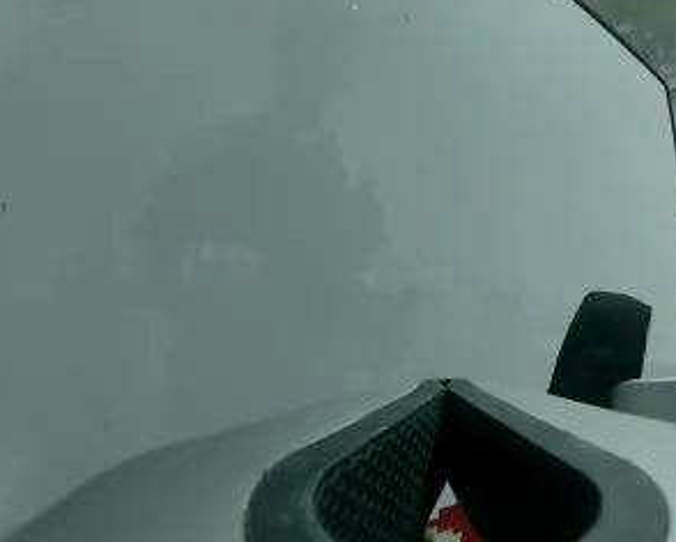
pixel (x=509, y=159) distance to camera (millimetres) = 328
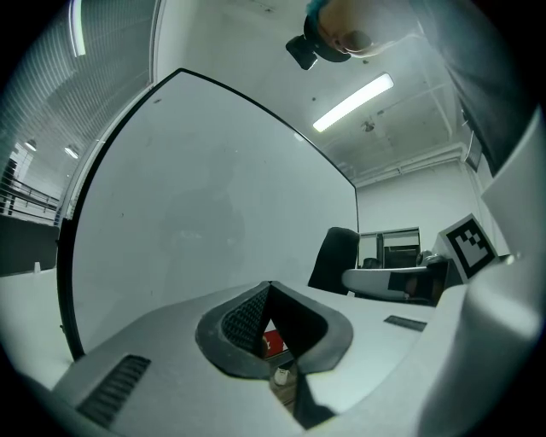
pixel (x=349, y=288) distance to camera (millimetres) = 133
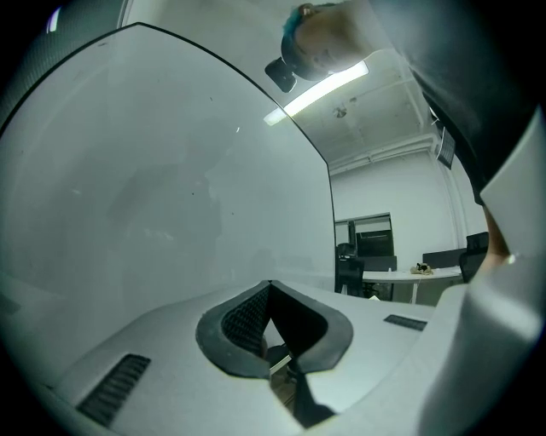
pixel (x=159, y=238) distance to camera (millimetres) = 140
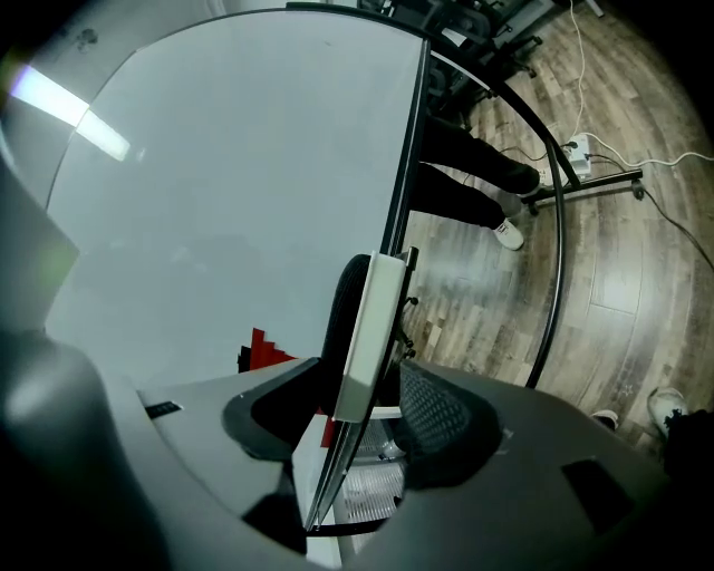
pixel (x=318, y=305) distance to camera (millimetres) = 129
